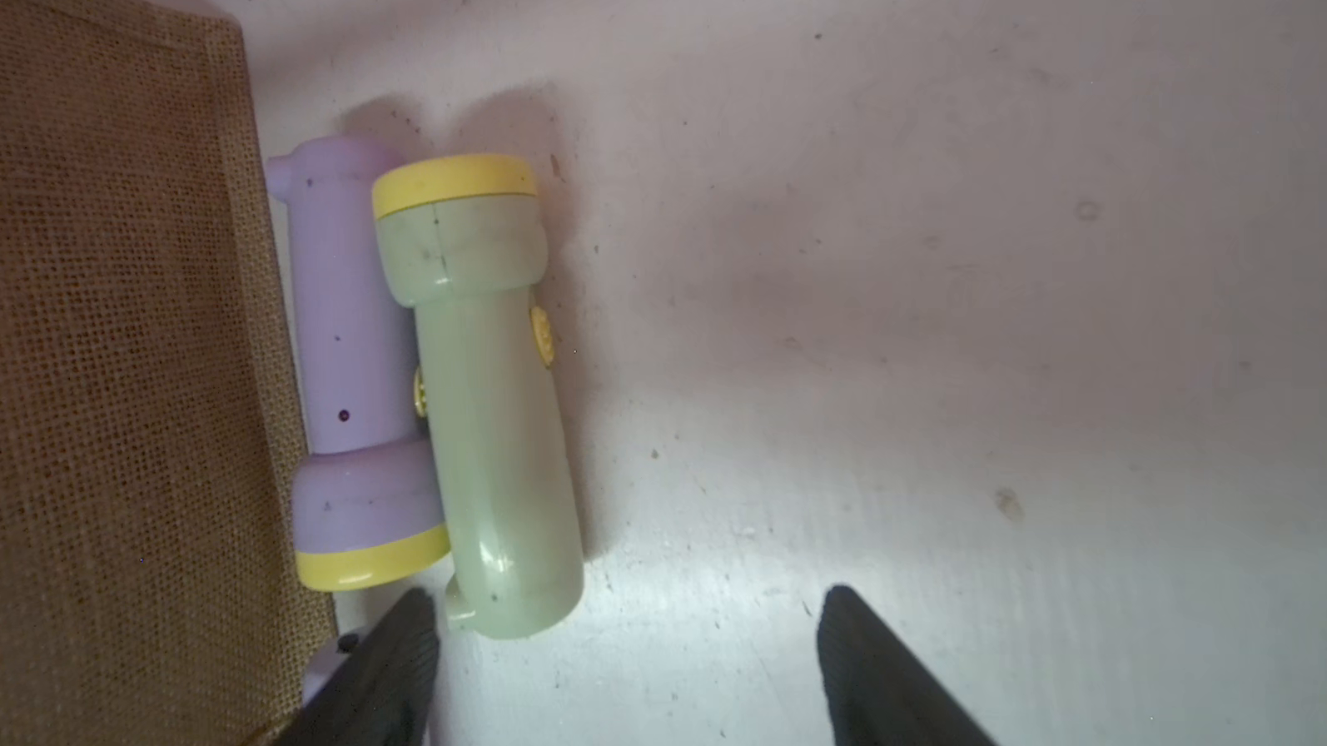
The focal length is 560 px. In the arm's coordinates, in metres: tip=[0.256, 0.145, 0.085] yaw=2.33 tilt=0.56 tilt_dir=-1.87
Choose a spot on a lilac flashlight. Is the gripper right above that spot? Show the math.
Lilac flashlight: at (351, 336)
Spot straight below the gripper: (707, 490)
Error right in the picture ≈ -0.096 m
Error up in the picture ≈ 0.041 m
Picture right, in the arm's axes = (cos(yaw), sin(yaw)) = (cos(2.33), sin(2.33)) = (-0.688, 0.725)
Picture up, in the arm's axes = (-sin(yaw), cos(yaw)) = (-0.725, -0.688)
Move = error right * picture right + error up * picture up = -0.096 * (-0.688, 0.725) + 0.041 * (-0.725, -0.688) = (0.036, -0.098) m
Goal = tip + move = (0.256, 0.145) + (0.036, -0.098) = (0.292, 0.047) m
Distance to move = sqrt(0.036^2 + (-0.098)^2) = 0.104 m
Lined up (within 0.02 m)? 0.104 >= 0.02, so no
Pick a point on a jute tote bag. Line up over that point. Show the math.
Jute tote bag: at (45, 320)
Spot straight below the gripper: (707, 490)
Error right in the picture ≈ -0.171 m
Error up in the picture ≈ 0.045 m
Picture right, in the arm's axes = (cos(yaw), sin(yaw)) = (cos(2.33), sin(2.33)) = (-0.688, 0.725)
Picture up, in the arm's axes = (-sin(yaw), cos(yaw)) = (-0.725, -0.688)
Move = error right * picture right + error up * picture up = -0.171 * (-0.688, 0.725) + 0.045 * (-0.725, -0.688) = (0.085, -0.155) m
Goal = tip + move = (0.256, 0.145) + (0.085, -0.155) = (0.341, -0.010) m
Distance to move = sqrt(0.085^2 + (-0.155)^2) = 0.177 m
Already lined up (within 0.02 m)? 0.177 >= 0.02, so no
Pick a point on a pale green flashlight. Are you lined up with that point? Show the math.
Pale green flashlight: at (484, 408)
Spot straight below the gripper: (707, 490)
Error right in the picture ≈ -0.055 m
Error up in the picture ≈ 0.025 m
Picture right, in the arm's axes = (cos(yaw), sin(yaw)) = (cos(2.33), sin(2.33)) = (-0.688, 0.725)
Picture up, in the arm's axes = (-sin(yaw), cos(yaw)) = (-0.725, -0.688)
Move = error right * picture right + error up * picture up = -0.055 * (-0.688, 0.725) + 0.025 * (-0.725, -0.688) = (0.020, -0.057) m
Goal = tip + move = (0.256, 0.145) + (0.020, -0.057) = (0.276, 0.088) m
Distance to move = sqrt(0.020^2 + (-0.057)^2) = 0.060 m
Lined up (within 0.02 m)? 0.060 >= 0.02, so no
